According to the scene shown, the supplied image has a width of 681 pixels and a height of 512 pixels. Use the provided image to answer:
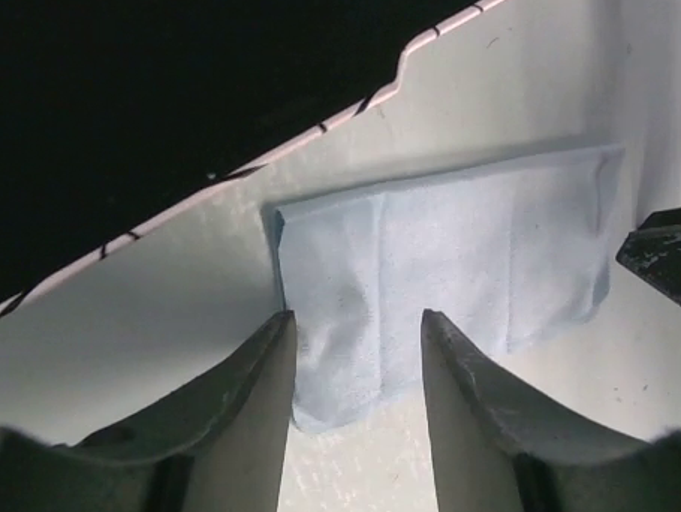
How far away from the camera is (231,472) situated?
76 mm

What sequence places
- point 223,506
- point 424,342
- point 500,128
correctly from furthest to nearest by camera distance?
point 500,128 > point 424,342 > point 223,506

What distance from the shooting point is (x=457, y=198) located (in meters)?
0.176

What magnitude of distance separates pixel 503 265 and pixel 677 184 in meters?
0.109

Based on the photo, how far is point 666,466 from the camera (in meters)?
0.035

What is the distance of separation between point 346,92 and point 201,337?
71 mm

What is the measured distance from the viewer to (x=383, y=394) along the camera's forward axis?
179 millimetres

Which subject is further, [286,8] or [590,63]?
[590,63]

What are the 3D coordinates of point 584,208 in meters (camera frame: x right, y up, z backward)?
(0.090, 0.017, -0.212)

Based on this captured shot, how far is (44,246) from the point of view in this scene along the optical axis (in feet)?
0.286

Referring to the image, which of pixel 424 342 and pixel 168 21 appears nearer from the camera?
pixel 168 21

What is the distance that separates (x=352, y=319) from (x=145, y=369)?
0.187 feet

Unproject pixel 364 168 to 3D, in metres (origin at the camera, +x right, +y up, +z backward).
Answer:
(0.006, 0.024, -0.156)

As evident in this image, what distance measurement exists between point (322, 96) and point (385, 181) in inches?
2.37

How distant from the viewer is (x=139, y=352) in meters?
0.135

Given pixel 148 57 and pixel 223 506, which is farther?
pixel 148 57

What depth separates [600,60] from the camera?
199 millimetres

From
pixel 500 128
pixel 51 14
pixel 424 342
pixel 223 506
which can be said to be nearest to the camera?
pixel 223 506

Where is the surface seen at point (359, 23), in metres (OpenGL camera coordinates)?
(0.004, 0.046, -0.114)

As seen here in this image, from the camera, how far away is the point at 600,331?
0.238m

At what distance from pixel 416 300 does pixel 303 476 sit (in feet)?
0.201

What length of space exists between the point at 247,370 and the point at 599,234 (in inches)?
6.64

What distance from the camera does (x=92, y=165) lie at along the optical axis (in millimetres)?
95
